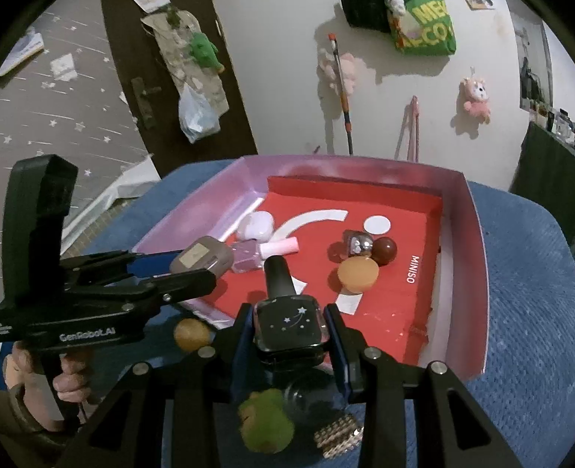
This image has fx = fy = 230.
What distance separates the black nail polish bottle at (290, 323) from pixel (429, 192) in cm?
22.0 centimetres
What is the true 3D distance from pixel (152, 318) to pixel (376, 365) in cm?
23.1 centimetres
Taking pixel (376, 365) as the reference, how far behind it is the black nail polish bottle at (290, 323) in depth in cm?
3.0 centimetres
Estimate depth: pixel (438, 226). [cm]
21.0 centimetres
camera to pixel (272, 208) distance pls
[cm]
30.6 centimetres
